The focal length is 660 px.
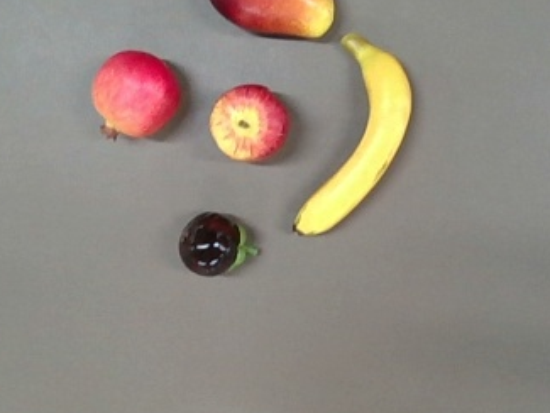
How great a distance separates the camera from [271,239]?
658 millimetres

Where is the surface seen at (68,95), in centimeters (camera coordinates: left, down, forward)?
(20.9, -11.1, 67.1)

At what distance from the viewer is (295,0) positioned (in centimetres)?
58.3

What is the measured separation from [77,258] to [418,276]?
354 millimetres

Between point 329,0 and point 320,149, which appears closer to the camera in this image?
point 329,0

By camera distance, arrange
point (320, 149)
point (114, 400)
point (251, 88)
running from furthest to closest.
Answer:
point (114, 400), point (320, 149), point (251, 88)

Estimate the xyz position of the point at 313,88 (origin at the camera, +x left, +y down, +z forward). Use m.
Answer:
(-0.037, -0.112, 0.638)

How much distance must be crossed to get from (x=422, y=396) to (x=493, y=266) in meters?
0.150

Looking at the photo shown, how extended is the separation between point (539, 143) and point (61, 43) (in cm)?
47.4

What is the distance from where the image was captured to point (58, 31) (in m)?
0.665

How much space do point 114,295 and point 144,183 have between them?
0.406ft

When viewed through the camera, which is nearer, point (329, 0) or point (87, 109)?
point (329, 0)

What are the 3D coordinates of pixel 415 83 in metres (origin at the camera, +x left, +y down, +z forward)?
(-0.132, -0.115, 0.624)

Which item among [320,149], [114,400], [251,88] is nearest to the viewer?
[251,88]

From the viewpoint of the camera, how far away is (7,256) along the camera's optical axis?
27.54 inches

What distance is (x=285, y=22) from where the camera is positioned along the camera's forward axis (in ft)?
1.947

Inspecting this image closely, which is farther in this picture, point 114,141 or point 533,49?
point 114,141

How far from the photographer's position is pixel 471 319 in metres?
0.639

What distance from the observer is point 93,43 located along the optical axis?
2.171 feet

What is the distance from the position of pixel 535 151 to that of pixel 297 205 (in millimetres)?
231

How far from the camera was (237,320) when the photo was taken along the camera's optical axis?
26.45 inches

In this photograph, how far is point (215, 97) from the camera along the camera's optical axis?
0.651m

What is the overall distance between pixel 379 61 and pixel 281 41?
10.0cm
